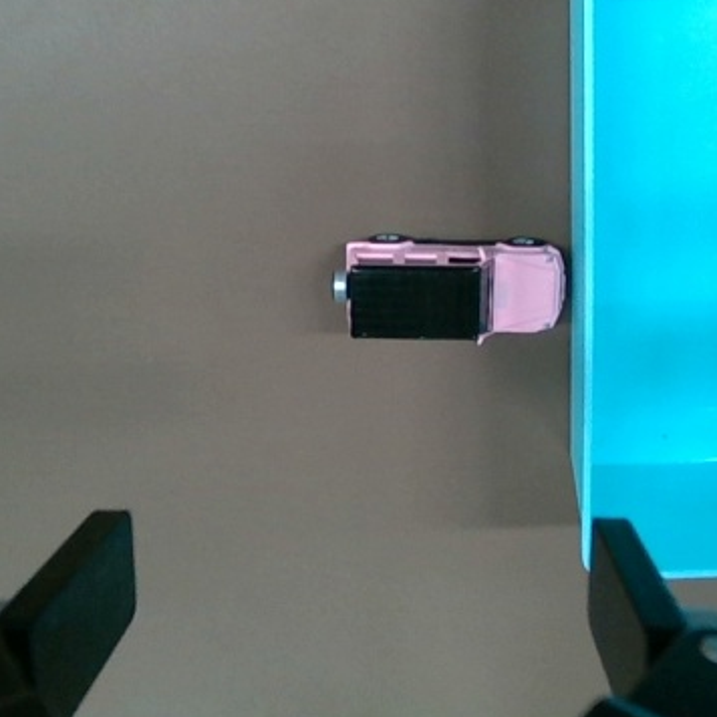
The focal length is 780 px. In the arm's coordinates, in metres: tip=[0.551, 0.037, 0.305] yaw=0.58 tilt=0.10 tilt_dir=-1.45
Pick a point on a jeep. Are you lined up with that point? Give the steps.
Jeep: pixel (446, 293)
Where the gripper would land: (417, 253)
Offset right in the image ≈ 0.016 m
Offset up in the image ≈ -0.019 m
Image right, in the arm's axes = (cos(yaw), sin(yaw)) = (cos(0.58), sin(0.58)) = (0.836, 0.548)
Image up, in the arm's axes = (-sin(yaw), cos(yaw)) = (-0.548, 0.836)
Move = offset right × image right + offset up × image up = 0.016 × (0.836, 0.548) + (-0.019) × (-0.548, 0.836) = (0.024, -0.007) m
Goal = tip + move = (0.551, 0.037) + (0.024, -0.007) = (0.575, 0.030) m
Length of the move = √(0.024² + (-0.007)²) = 0.025 m
Lined up (within 0.02 m)? 0.025 ≥ 0.02, so no
